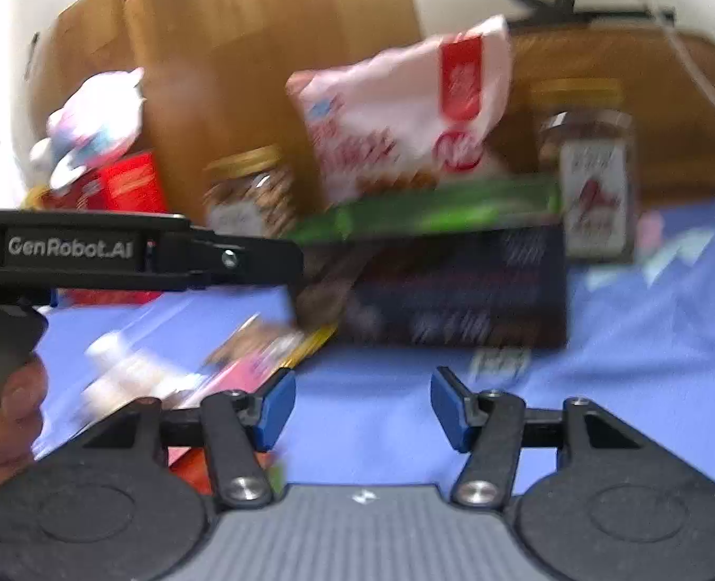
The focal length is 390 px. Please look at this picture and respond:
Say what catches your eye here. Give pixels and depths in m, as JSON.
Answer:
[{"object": "pink-and-yellow wrapper", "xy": [250, 373], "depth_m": 0.246}]

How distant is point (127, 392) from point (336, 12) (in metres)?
0.43

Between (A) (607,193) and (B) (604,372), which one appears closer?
(B) (604,372)

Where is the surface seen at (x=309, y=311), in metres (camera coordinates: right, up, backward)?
(-0.036, -0.015, -0.290)

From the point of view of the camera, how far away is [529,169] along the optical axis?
1.122 ft

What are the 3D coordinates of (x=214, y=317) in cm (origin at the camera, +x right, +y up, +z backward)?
(-14.8, -2.8, -39.1)

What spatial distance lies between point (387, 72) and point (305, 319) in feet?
0.80

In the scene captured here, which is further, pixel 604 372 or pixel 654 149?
pixel 654 149

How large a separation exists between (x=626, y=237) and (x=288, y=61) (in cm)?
40.9

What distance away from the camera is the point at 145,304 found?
1.525 ft

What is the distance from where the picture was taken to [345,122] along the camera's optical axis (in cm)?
36.2

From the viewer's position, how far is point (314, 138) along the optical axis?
15.64 inches

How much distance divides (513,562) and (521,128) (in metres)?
0.38

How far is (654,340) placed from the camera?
7.37 inches

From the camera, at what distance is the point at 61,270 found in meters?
0.07

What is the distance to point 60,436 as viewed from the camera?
0.756 ft

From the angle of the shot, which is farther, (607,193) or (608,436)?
(607,193)

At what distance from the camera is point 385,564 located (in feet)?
0.14
